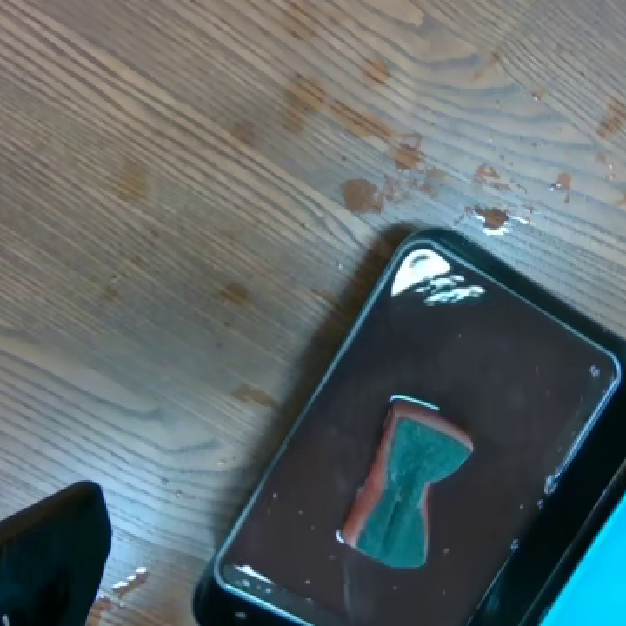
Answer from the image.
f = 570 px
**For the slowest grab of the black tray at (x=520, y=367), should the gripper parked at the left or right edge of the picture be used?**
Left

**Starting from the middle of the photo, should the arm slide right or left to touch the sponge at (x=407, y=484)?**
Right

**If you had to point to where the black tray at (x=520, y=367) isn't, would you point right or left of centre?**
Left

